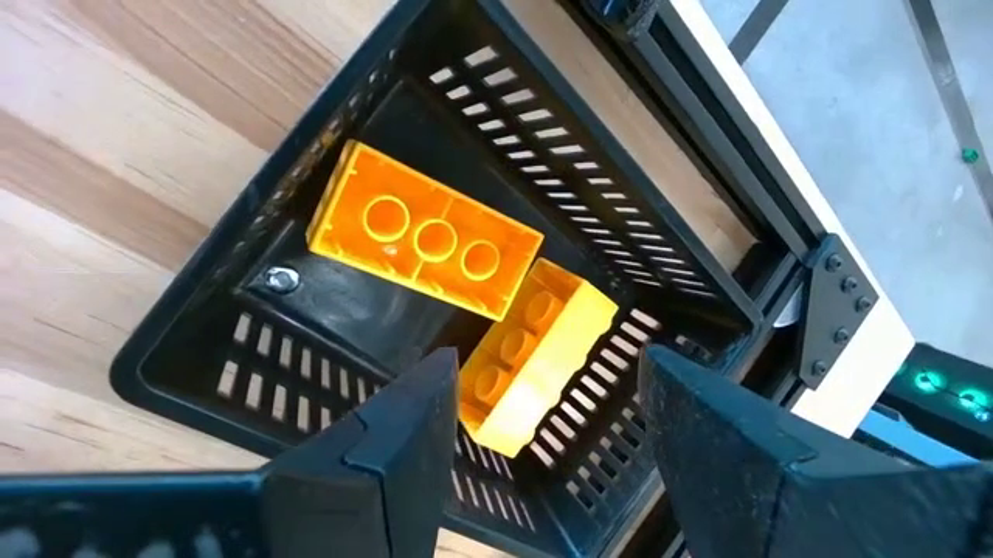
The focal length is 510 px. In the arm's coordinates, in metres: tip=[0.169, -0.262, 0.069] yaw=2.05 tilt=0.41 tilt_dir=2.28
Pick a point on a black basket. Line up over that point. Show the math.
Black basket: at (249, 334)
Going straight down, the gripper lands at: (467, 295)
Gap right in the picture: about -0.063 m
Gap up in the picture: about -0.006 m
Picture right, in the arm's axes = (cos(yaw), sin(yaw)) = (cos(2.05), sin(2.05)) = (-0.461, 0.887)
Picture up, in the arm's axes = (-sin(yaw), cos(yaw)) = (-0.887, -0.461)
Move = gap right * picture right + gap up * picture up = -0.063 * (-0.461, 0.887) + (-0.006) * (-0.887, -0.461) = (0.034, -0.053) m
Goal = tip + move = (0.169, -0.262) + (0.034, -0.053) = (0.203, -0.315) m
Distance to move = sqrt(0.034^2 + (-0.053)^2) = 0.063 m
Lined up already (within 0.02 m)? 0.063 >= 0.02, so no
